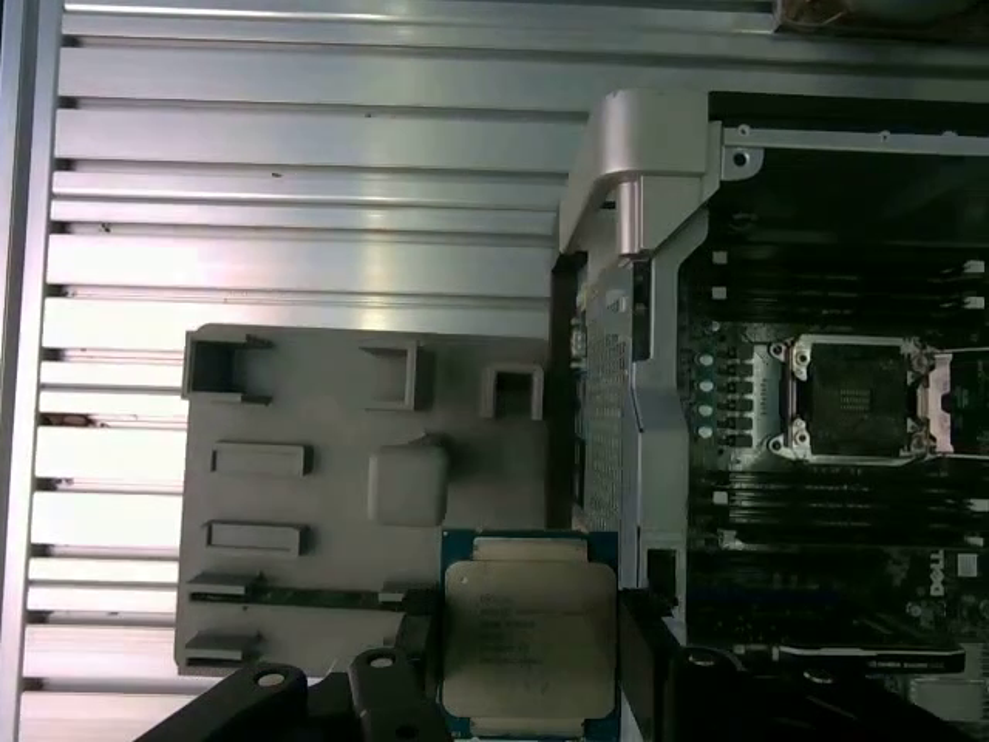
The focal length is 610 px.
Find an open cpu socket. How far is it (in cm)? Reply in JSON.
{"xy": [853, 398], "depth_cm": 35.6}
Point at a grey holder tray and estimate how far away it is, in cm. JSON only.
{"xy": [311, 495], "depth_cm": 36.4}
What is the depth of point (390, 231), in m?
0.38
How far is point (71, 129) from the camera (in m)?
0.38
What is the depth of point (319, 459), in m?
0.37
